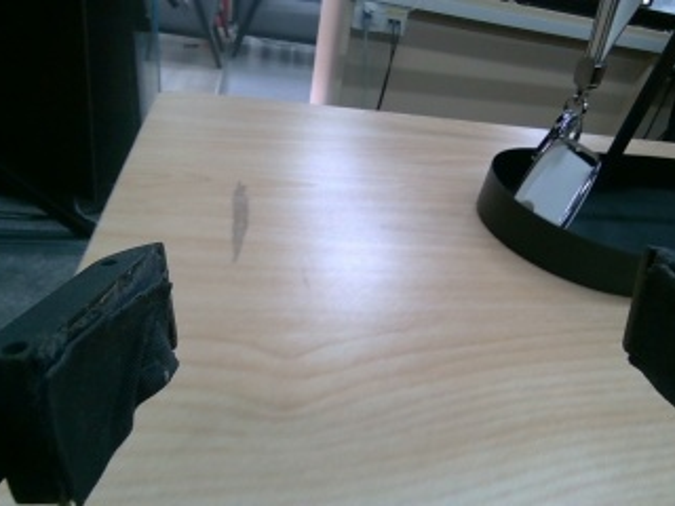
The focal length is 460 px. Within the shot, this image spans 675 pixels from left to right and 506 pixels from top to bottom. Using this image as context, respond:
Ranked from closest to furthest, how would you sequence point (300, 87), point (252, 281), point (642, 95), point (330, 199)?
point (252, 281)
point (330, 199)
point (642, 95)
point (300, 87)

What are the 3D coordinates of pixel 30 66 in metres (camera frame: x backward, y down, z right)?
(-1.102, -0.443, -0.728)

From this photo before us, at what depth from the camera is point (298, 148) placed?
14.98 inches

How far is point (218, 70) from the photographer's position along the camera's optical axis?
302.6 cm

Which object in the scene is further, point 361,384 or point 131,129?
point 131,129

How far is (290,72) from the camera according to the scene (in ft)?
10.601

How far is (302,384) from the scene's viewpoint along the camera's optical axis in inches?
7.09

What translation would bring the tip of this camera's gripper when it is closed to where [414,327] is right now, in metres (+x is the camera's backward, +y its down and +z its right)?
(-0.103, 0.028, 0.023)

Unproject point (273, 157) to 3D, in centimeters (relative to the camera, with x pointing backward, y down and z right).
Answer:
(-35.9, -7.5, -5.0)

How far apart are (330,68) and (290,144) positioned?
132.3 cm

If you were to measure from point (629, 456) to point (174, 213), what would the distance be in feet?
0.824

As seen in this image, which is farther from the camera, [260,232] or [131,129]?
[131,129]

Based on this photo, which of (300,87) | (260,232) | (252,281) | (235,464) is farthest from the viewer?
(300,87)

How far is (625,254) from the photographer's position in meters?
0.248

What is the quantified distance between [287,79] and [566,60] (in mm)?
1952

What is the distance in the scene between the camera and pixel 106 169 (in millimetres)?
1291

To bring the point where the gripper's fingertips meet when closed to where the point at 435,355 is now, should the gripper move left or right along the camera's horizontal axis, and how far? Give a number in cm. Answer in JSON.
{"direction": "right", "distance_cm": 3.1}

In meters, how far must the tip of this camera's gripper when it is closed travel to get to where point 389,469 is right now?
0.078

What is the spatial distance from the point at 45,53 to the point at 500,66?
4.435ft

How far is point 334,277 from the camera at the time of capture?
0.791ft

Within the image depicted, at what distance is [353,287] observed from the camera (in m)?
0.235

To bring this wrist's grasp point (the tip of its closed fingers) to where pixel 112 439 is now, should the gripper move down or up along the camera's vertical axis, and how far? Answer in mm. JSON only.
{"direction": "down", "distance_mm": 21}

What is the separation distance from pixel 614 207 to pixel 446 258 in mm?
197

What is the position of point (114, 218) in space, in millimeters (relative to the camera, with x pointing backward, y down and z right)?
(-257, -19, -123)

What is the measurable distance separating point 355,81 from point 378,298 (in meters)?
1.466

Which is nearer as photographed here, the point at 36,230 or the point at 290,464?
the point at 290,464

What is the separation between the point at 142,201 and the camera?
0.275 meters
